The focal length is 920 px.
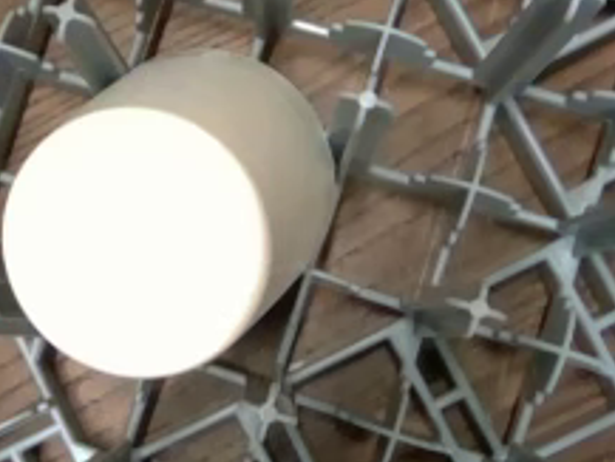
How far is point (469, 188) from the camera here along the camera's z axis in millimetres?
272

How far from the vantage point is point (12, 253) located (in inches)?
7.23

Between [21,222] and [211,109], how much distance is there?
46 mm

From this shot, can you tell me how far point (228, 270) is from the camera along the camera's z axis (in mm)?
185

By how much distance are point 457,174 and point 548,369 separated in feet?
0.211

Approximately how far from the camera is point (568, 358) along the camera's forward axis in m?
0.282

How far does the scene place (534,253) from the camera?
29.2cm

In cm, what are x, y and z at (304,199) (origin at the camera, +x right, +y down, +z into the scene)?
(-0.1, -0.7, 22.1)

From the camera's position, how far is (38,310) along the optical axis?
0.185 metres

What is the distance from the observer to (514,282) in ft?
0.964

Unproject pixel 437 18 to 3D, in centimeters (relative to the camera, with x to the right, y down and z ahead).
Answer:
(4.0, -6.7, 30.4)

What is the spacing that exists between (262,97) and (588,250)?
4.68 inches

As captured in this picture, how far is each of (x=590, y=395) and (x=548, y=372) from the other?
18 millimetres

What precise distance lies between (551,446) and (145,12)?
0.182 m

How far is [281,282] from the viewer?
8.01 inches

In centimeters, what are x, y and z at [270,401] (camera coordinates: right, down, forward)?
(-1.2, 5.2, 28.1)

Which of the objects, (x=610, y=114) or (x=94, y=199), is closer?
(x=94, y=199)

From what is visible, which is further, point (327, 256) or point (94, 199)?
point (327, 256)

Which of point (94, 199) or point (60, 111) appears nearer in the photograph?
point (94, 199)

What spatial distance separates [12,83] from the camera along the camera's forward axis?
0.948 ft
